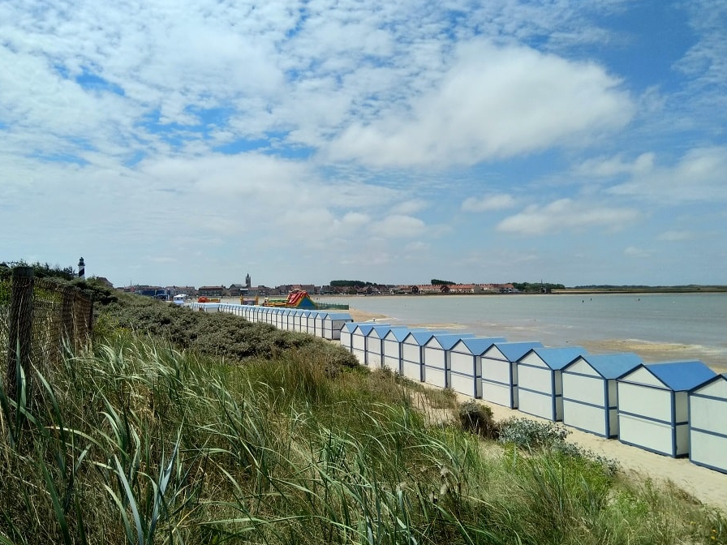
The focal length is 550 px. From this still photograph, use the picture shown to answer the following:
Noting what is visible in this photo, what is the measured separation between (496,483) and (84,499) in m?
2.97

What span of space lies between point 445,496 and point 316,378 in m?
3.92

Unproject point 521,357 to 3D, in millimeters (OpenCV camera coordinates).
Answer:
(4945, 2667, 17283)

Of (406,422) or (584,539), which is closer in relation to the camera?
(584,539)

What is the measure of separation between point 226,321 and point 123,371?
58.0 feet

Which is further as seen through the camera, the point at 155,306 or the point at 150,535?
the point at 155,306

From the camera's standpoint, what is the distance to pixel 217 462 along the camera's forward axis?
4111 millimetres

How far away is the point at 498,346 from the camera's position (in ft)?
59.9

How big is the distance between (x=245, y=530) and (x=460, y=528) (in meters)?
1.28

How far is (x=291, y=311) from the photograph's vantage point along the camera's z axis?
43111mm

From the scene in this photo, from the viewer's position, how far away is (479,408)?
544 inches

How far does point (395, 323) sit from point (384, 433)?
6098 centimetres

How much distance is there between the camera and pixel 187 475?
3.46 meters

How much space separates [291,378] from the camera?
24.1 feet

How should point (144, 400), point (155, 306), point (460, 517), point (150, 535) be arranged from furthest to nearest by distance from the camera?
1. point (155, 306)
2. point (144, 400)
3. point (460, 517)
4. point (150, 535)

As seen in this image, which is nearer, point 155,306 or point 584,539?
point 584,539

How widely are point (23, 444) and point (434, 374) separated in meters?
19.3

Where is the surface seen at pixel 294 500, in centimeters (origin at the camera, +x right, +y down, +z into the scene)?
(-43, 145, 349)

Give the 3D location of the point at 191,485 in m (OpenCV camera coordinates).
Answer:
(-1.06, 1.32, 3.42)

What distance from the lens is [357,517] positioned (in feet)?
10.4

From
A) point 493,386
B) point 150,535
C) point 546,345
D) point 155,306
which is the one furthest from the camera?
point 546,345

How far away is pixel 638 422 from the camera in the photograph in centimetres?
1315

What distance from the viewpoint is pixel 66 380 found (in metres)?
4.15
